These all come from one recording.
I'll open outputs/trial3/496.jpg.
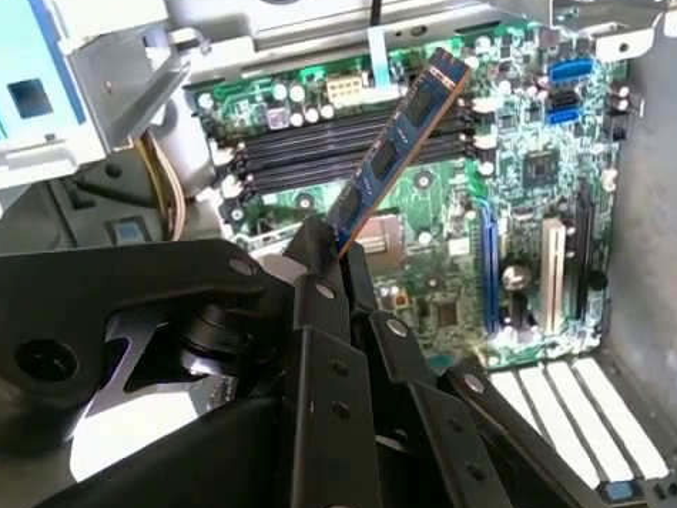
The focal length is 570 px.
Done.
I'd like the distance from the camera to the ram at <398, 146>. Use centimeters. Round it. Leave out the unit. 15
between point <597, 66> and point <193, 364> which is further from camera point <597, 66>
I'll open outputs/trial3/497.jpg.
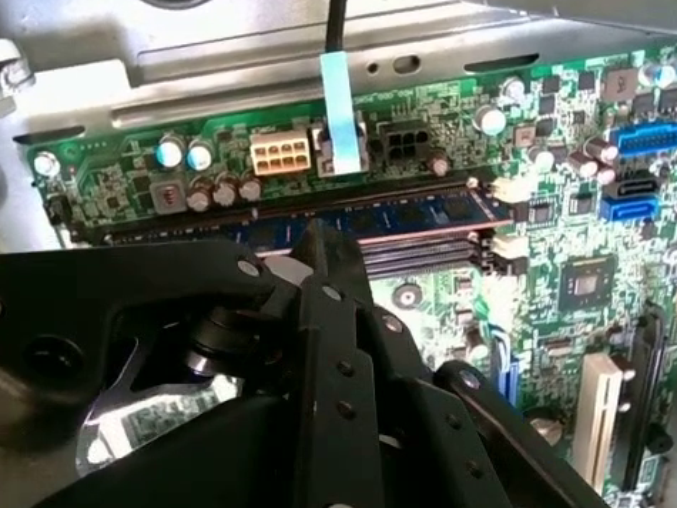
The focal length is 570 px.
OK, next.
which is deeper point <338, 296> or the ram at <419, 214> ram at <419, 214>
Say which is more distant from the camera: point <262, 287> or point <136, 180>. point <136, 180>
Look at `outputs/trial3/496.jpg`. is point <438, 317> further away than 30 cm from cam Yep.
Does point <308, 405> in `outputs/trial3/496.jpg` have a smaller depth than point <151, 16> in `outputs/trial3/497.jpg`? Yep.
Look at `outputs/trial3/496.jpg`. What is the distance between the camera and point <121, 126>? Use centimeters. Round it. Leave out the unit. 20
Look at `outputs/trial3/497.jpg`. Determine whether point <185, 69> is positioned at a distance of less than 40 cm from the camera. Yep.
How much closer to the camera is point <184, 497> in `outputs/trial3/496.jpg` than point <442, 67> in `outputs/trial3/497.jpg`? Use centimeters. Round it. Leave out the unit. 13
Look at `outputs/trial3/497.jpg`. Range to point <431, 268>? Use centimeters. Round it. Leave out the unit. 21
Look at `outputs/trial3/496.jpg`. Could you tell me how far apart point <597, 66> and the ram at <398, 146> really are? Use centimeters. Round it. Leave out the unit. 24
